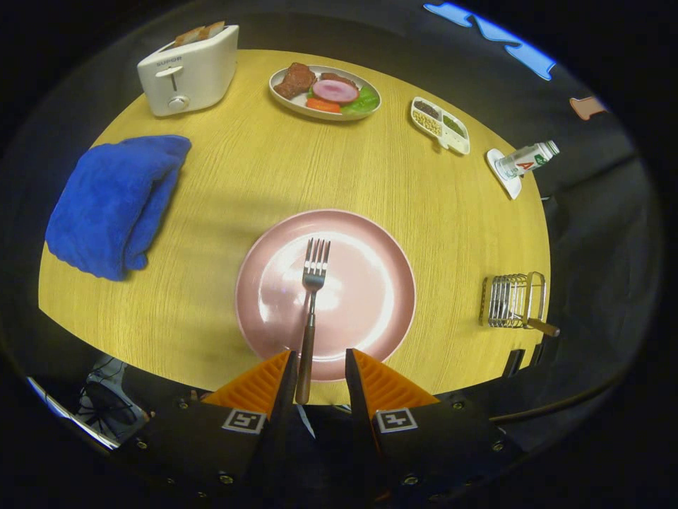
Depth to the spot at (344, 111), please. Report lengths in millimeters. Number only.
314
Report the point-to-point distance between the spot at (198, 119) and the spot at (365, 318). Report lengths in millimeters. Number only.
410
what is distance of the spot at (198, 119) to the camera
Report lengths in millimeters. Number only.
249
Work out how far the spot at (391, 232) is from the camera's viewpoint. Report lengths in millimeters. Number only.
308
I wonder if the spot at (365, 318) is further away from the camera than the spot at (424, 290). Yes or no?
No.
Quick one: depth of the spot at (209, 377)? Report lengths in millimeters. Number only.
199
